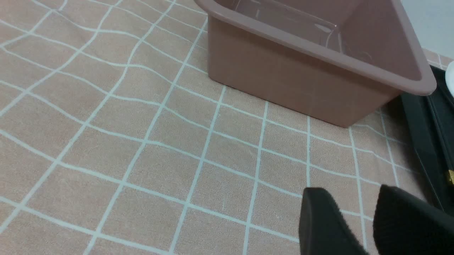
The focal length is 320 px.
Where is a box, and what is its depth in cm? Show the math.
Pixel: (283, 81)
Endpoints: (207, 63), (428, 63)
Size in pixels = 428 - 207 = 221 px
Physical size ≈ 21.1 cm
Depth = focal length × physical size / size in pixels = 320 × 21.1 / 221 = 30.6 cm
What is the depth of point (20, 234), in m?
0.187
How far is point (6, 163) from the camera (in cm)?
21.3
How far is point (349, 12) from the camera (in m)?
0.509
